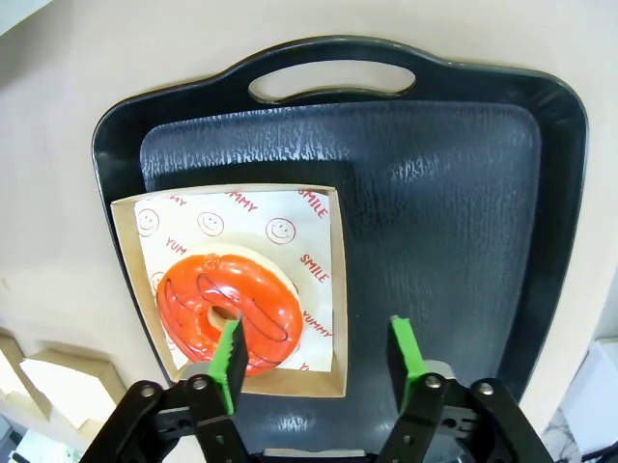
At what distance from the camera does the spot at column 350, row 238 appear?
21.1 cm.
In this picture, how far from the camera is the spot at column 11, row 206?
23.5 cm.
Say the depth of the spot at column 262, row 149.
19.3 cm.
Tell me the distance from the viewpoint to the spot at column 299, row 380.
23.1 cm.
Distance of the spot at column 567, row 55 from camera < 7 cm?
No.
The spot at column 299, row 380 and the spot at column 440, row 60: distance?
21.4 cm.
